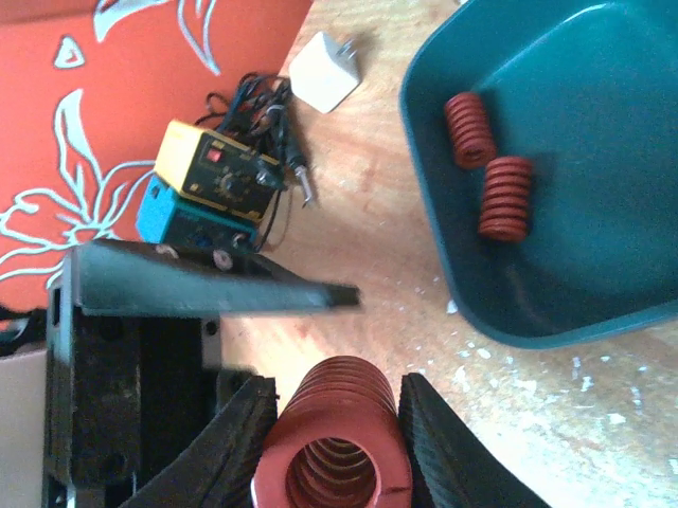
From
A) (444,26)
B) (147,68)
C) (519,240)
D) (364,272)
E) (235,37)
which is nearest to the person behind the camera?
(519,240)

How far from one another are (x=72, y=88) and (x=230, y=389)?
59.5cm

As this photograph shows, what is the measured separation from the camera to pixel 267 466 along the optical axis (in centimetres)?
8.0

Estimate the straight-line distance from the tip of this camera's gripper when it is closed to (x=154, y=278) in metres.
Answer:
0.058

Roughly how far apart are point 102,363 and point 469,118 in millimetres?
284

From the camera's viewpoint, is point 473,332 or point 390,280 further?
point 390,280

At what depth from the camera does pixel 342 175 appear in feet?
1.483

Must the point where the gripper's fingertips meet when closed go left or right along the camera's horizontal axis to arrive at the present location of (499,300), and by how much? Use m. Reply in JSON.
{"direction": "right", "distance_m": 0.102}

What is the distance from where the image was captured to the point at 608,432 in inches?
8.47

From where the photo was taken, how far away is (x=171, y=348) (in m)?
0.148

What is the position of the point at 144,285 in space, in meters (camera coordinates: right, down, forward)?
(-0.052, 0.009, 0.111)

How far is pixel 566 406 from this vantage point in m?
0.233

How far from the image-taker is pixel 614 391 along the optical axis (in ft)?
0.716

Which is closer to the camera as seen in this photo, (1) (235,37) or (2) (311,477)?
(2) (311,477)

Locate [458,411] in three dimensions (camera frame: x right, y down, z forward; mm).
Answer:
(84, 109, 279)

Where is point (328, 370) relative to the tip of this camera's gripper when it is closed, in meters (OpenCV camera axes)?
(-0.003, -0.002, 0.010)

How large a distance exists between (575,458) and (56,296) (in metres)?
0.260

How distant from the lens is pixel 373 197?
1.328ft

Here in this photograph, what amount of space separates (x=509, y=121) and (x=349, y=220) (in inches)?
6.90

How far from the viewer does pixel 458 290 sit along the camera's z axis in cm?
23.0

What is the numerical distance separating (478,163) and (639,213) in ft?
0.371

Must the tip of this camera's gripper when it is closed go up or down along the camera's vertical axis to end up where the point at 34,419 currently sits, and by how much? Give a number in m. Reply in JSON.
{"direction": "down", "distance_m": 0.025}

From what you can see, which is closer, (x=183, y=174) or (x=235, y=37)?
(x=183, y=174)

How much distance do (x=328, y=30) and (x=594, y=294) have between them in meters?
0.499

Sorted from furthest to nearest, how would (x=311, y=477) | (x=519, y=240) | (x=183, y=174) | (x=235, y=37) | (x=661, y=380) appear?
(x=235, y=37)
(x=183, y=174)
(x=519, y=240)
(x=661, y=380)
(x=311, y=477)

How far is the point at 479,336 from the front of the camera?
28.3cm

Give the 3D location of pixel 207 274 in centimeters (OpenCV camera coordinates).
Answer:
(-3.3, 0.6, 10.6)
